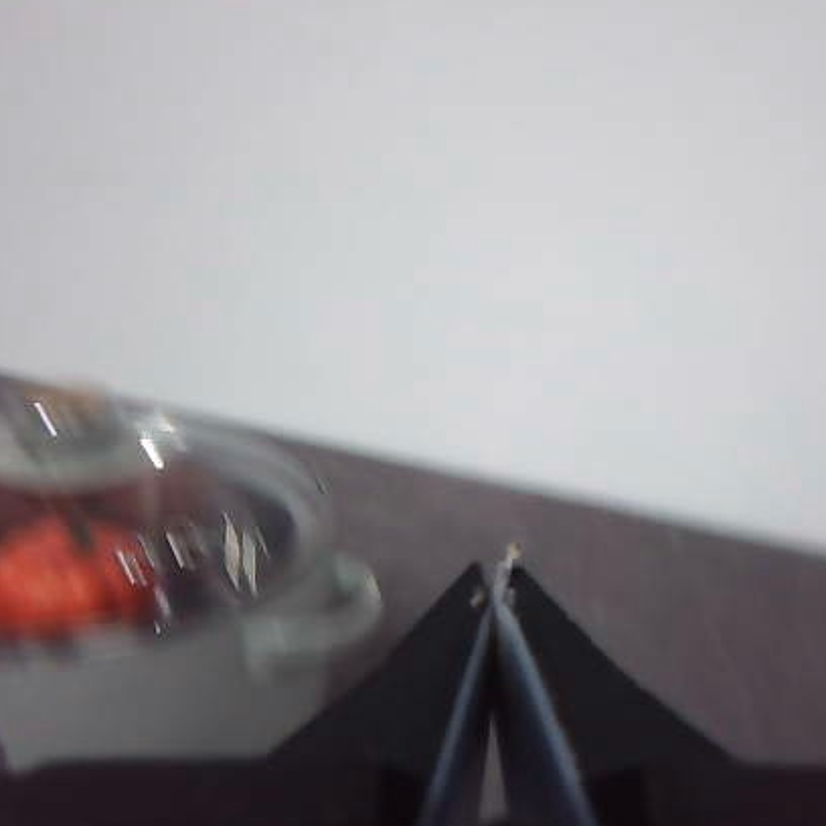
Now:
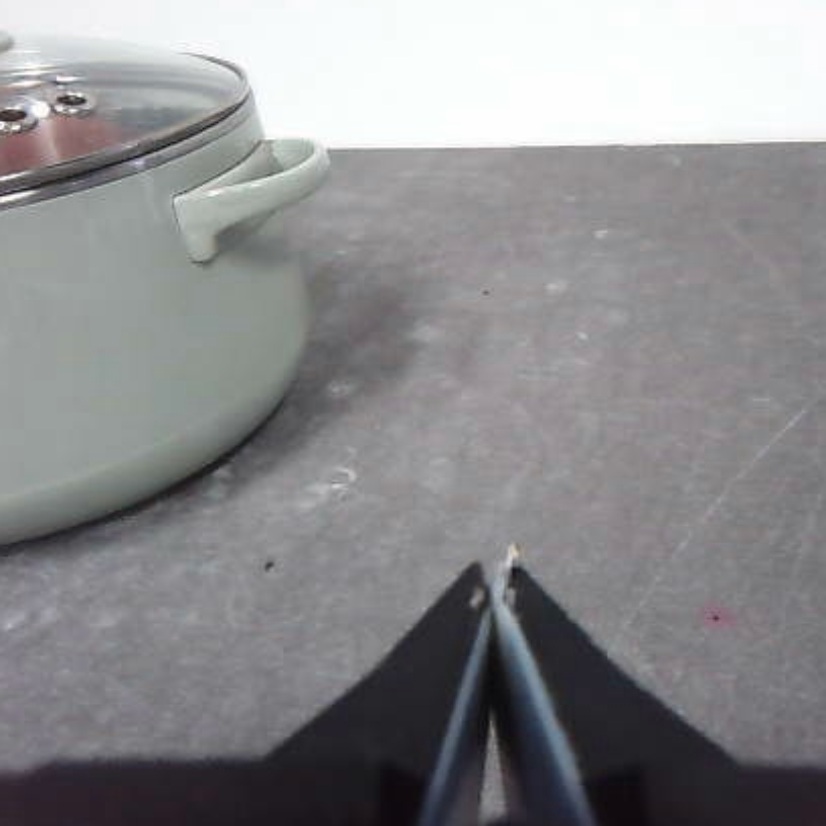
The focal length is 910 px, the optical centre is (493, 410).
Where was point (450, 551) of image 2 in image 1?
out of view
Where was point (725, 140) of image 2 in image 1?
[724, 526]
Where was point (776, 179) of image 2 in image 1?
[763, 586]
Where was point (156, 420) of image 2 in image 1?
hidden
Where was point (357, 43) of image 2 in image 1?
[417, 376]
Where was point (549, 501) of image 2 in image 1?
out of view
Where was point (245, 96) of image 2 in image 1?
[324, 529]
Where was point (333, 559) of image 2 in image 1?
out of view
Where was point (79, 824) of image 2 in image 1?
on the gripper
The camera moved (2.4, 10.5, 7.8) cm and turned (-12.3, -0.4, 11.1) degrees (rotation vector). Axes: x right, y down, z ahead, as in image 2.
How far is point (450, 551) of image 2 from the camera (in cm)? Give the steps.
Match in image 1: out of view, so can't triangulate
Estimated depth ~ 33.3 cm
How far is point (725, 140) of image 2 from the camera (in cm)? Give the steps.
Match in image 1: (724, 526)
Lens distortion: small
Corrected for the turn = (724, 526) rotated by (12.3, 0.4, -11.1) degrees = (730, 284)
Shift in y = 284 - 140 = 144 px
Pixels from centre = 284 - 410 = -126 px
Depth = (focal length * move down - pixels from centre * move ahead) / shift = (910 * 10.5 - (-126) * 7.8) / 144 = (9555 - (-982.8)) / 144 = 10537.8 / 144 = 73.2 cm
